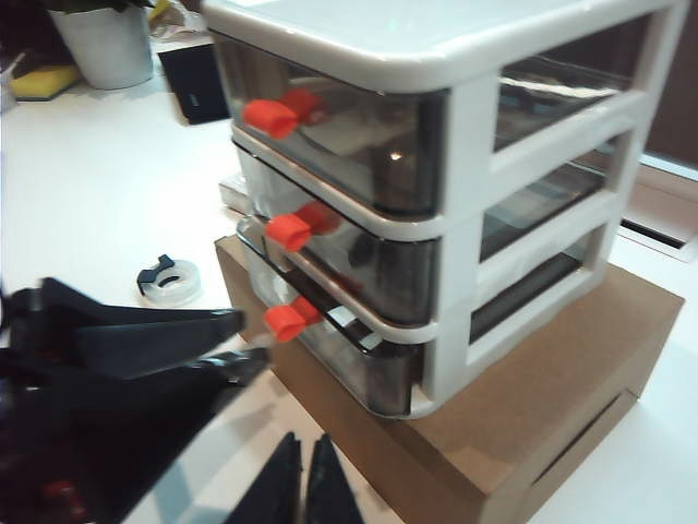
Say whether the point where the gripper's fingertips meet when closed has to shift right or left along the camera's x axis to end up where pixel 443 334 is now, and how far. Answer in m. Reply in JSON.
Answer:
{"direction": "right", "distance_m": 0.044}

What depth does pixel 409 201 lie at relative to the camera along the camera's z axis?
159 millimetres

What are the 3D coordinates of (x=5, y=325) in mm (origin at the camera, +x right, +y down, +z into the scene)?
(-140, 26, 199)

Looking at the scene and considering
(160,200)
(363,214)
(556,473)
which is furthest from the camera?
(160,200)

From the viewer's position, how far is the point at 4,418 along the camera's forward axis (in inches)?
5.82

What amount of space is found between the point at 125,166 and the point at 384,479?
0.543 m

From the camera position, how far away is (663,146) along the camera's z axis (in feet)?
1.786

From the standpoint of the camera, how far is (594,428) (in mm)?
276

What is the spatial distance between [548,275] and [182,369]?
0.622 feet

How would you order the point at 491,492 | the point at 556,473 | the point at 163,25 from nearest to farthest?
1. the point at 491,492
2. the point at 556,473
3. the point at 163,25

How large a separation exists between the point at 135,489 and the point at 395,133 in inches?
6.17

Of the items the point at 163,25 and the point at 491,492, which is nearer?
the point at 491,492

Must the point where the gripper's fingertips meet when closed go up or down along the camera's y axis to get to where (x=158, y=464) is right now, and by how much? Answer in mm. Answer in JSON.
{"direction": "down", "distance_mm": 40}

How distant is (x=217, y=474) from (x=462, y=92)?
0.270 meters

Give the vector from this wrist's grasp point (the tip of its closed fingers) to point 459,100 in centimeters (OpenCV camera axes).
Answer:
(3.8, -8.1, 4.1)

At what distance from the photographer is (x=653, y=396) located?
33.0cm

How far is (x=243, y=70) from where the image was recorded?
0.201 metres

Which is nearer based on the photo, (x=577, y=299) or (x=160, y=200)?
(x=577, y=299)

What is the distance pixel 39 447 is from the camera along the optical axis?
0.154 metres

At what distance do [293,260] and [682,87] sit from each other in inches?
18.64

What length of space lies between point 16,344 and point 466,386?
0.635ft

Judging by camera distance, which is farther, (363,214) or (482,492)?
(482,492)

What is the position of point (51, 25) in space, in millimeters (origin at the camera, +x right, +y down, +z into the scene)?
(-548, -424, 896)

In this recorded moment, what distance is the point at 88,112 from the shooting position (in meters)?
0.803

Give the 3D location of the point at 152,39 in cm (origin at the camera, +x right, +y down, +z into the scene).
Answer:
(-46.4, -50.4, 114.0)

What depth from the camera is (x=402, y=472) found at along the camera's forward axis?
247mm

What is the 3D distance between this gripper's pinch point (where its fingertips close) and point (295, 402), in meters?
0.256
